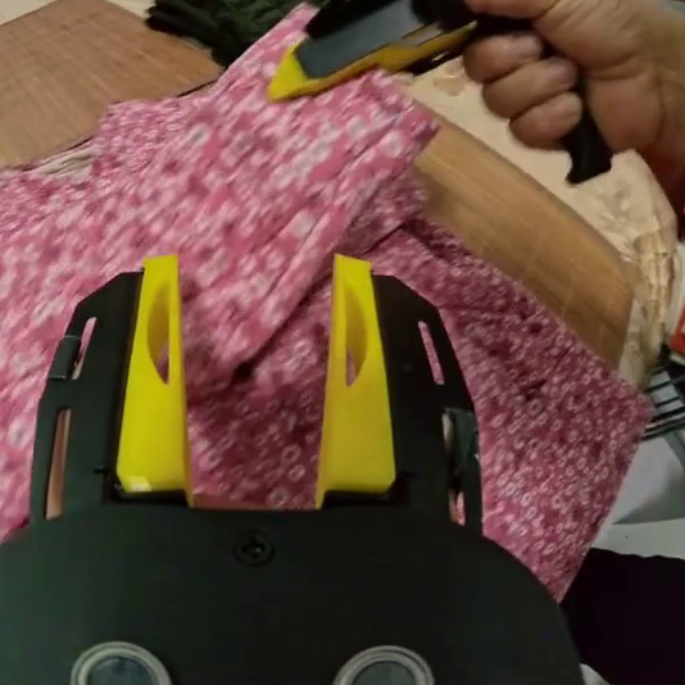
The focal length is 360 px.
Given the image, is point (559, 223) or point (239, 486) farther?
point (559, 223)

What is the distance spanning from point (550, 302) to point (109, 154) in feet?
1.837

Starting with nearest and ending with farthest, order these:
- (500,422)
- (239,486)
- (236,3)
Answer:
(239,486) → (500,422) → (236,3)

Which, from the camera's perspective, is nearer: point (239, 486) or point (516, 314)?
point (239, 486)

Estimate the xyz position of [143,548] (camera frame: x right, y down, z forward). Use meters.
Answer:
(-0.029, 0.034, 0.048)

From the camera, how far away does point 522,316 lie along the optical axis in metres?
0.371

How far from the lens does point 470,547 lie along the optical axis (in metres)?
0.060

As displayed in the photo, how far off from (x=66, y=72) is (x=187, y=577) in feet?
2.311

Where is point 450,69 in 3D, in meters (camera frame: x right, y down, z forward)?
(0.223, -0.460, 0.521)

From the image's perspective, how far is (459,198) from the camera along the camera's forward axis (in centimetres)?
45.6

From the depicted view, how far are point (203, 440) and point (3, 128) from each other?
0.527m

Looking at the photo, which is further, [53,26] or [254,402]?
[53,26]

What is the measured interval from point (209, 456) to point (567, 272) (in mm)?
491

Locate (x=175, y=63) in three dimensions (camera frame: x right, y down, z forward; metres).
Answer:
(-0.252, -0.447, 0.422)

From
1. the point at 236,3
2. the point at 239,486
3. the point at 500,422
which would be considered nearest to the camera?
the point at 239,486

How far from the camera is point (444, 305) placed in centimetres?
35.1

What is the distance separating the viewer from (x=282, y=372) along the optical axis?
0.294 m

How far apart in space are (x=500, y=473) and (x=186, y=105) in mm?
509

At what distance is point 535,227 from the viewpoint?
0.477 meters

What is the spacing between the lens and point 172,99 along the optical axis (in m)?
0.330

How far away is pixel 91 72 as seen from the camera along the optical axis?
37.3cm

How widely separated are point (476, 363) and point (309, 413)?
0.551 feet

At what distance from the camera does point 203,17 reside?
0.399 meters
